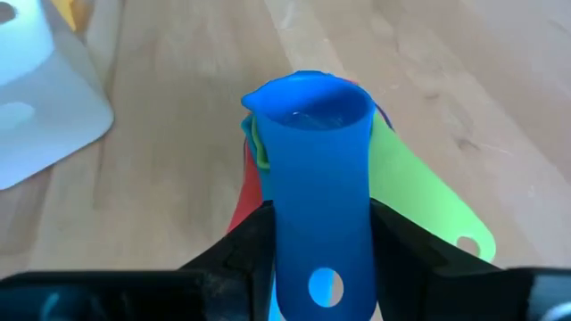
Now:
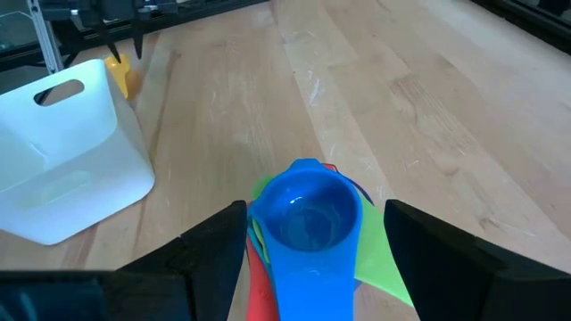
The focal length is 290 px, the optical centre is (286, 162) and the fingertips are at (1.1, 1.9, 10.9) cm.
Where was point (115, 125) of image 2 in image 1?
[52, 45]
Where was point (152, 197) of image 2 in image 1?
[111, 136]
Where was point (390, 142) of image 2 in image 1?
[368, 66]
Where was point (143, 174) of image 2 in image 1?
[100, 109]
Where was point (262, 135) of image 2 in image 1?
[231, 66]
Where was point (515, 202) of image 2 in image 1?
[494, 122]
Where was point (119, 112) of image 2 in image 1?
[58, 36]
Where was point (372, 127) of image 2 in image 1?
[349, 51]
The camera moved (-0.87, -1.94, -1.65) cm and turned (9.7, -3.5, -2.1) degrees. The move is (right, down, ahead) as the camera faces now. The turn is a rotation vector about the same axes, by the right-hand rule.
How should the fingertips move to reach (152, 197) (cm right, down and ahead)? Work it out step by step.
In image 1: (111, 136)
Lens distortion: small
Corrected for the turn = (111, 136) rotated by (-9.7, 3.5, 2.1) degrees = (135, 179)
Parallax in y = 179 − 197 = -18 px
Pixels from centre = 179 − 162 = 17 px
Depth = (focal length × move down − pixels from centre × move ahead) / parallax = (290 × (-1.94) − 17 × (-1.65)) / (-18) = (-562.6 − (-28.05)) / (-18) = -534.55 / (-18) = 29.7 cm
Right of the camera = (x − centre x) × depth / focal length = (152 − 286) × 29.7 / 290 = -13.7 cm
Down from the camera = (y − centre y) × depth / focal length = (197 − 162) × 29.7 / 290 = 3.6 cm
Offset = (right, down, depth) − fingertips = (-13.7, 3.6, 29.7) − (1.1, 1.9, 10.9) = (-14.8, 1.7, 18.8) cm
Between the fingers? no
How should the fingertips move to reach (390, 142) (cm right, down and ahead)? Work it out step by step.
In image 1: (368, 66)
Lens distortion: small
Corrected for the turn = (368, 66) rotated by (-9.7, 3.5, 2.1) degrees = (386, 120)
Parallax in y = 120 − 142 = -22 px
Pixels from centre = 120 − 162 = -42 px
Depth = (focal length × move down − pixels from centre × move ahead) / parallax = (290 × (-1.94) − (-42) × (-1.65)) / (-22) = (-562.6 − 69.3) / (-22) = -631.9 / (-22) = 28.7 cm
Right of the camera = (x − centre x) × depth / focal length = (390 − 286) × 28.7 / 290 = 10.3 cm
Down from the camera = (y − centre y) × depth / focal length = (142 − 162) × 28.7 / 290 = -2.0 cm
Offset = (right, down, depth) − fingertips = (10.3, -2.0, 28.7) − (1.1, 1.9, 10.9) = (9.2, -3.9, 17.8) cm
Between the fingers? no
